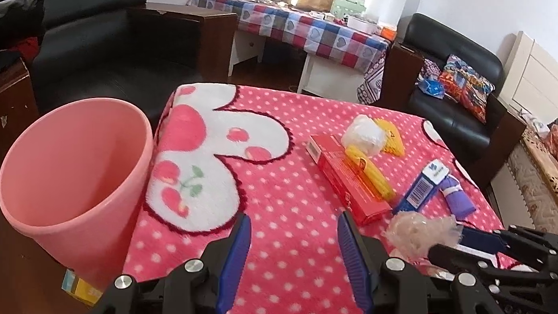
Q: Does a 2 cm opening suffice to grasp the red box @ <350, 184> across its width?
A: No
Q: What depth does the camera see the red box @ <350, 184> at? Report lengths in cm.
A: About 27.7 cm.
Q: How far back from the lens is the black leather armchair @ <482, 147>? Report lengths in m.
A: It's about 1.084 m away.
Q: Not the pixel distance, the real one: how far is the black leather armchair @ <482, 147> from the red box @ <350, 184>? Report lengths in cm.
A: roughly 125.9 cm
